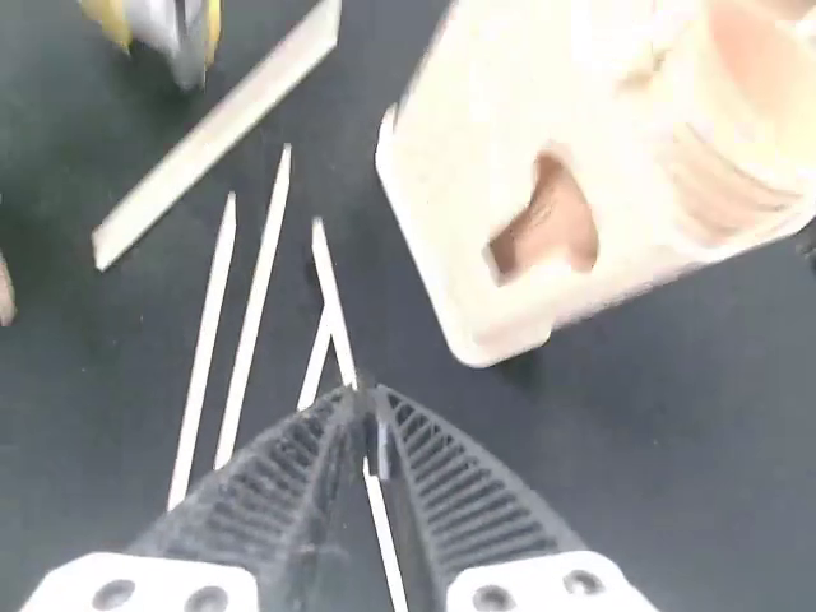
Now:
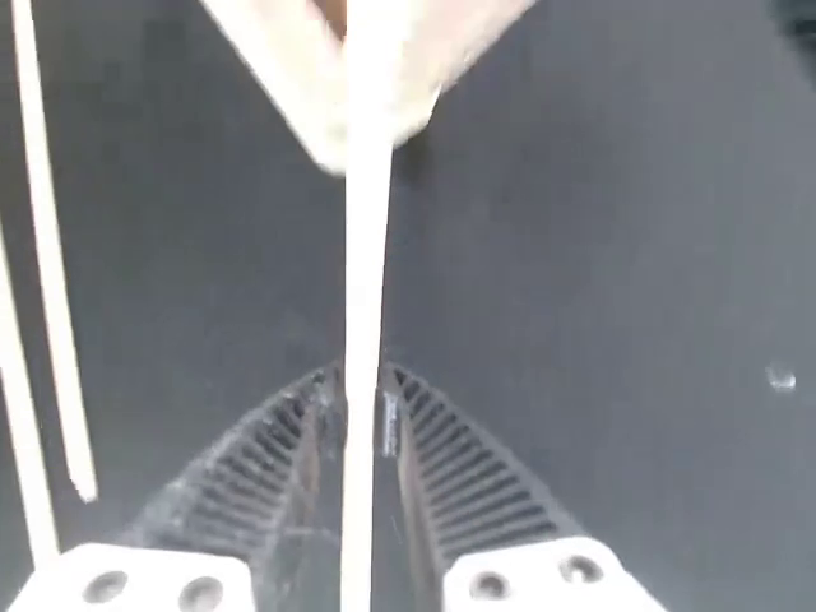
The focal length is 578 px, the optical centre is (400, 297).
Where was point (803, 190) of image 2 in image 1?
out of view
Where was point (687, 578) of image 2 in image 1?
out of view
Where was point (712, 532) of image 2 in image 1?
out of view
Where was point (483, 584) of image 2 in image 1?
on the gripper
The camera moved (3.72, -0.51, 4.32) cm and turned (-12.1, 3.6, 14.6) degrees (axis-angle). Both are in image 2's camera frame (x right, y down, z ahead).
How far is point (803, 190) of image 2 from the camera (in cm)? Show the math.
In image 1: out of view, so can't triangulate
Depth by eye ≈ 36.4 cm
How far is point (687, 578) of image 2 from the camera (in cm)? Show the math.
In image 1: out of view, so can't triangulate
Depth by eye ≈ 30.2 cm
